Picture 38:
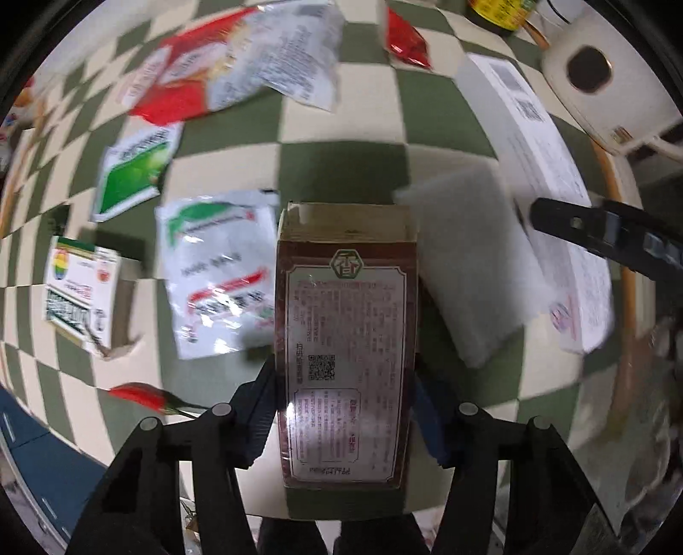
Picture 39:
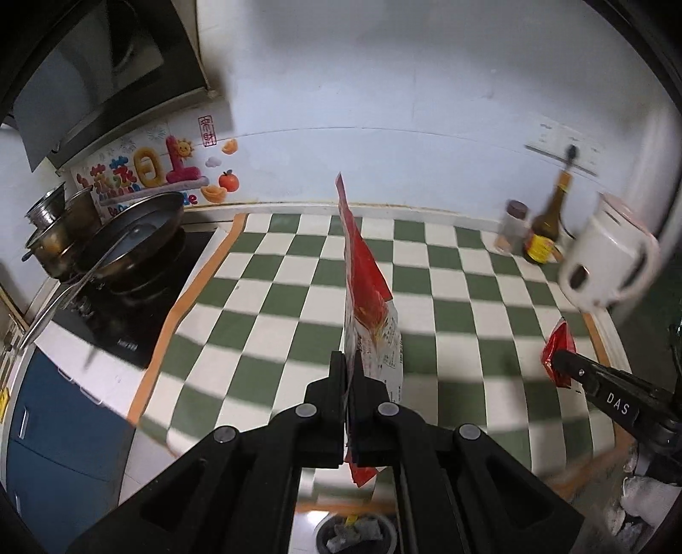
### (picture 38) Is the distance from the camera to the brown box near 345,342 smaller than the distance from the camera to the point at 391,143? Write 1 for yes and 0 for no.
1

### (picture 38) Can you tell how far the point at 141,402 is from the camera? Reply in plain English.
It's roughly 122 mm from the lens.

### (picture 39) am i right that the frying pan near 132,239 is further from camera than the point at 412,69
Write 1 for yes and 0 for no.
1

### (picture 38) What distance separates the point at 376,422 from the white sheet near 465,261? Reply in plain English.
It comes to 100 mm.

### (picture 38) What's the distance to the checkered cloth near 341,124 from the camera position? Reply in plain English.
Somewhere near 146 mm.

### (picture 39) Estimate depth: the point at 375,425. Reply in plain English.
The camera is 77 mm from the point at 375,425.

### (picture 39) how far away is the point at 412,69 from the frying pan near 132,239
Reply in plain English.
I'd say 827 mm.

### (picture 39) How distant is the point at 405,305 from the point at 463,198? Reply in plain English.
Looks like 351 mm.

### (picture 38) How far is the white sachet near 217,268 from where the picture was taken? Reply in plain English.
It's roughly 131 mm from the lens.

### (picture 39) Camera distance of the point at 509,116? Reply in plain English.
Close to 428 mm.

